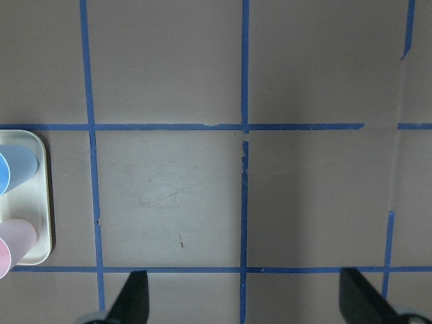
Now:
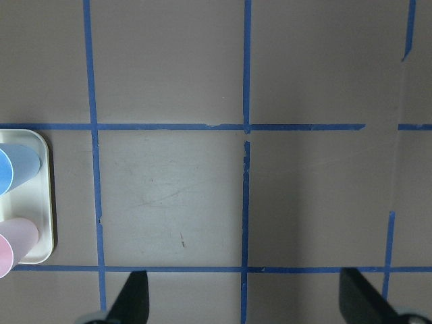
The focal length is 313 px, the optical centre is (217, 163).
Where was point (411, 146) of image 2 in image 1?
[410, 146]
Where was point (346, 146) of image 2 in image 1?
[345, 146]
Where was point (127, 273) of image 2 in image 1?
[127, 273]
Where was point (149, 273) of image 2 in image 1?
[148, 273]
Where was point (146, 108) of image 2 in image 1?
[144, 108]
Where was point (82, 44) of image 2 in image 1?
[78, 44]
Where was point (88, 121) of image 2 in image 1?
[86, 122]
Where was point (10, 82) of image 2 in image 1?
[7, 83]
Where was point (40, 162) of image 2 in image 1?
[37, 163]
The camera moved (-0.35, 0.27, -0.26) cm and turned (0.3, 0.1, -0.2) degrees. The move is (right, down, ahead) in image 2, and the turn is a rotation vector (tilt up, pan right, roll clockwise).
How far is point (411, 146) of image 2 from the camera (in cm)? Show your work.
In image 1: (410, 146)
Lens distortion: small
With the camera's turn undone = (410, 146) rotated by (-0.3, -0.1, 0.2) degrees = (409, 148)
Parallax in x = 409 - 411 = -2 px, too small to triangulate
Depth ≈ 49.9 cm
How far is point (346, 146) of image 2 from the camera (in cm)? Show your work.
In image 1: (345, 146)
Lens distortion: small
With the camera's turn undone = (345, 146) rotated by (-0.3, -0.1, 0.2) degrees = (344, 148)
Parallax in x = 344 - 346 = -2 px, too small to triangulate
Depth ≈ 49.9 cm
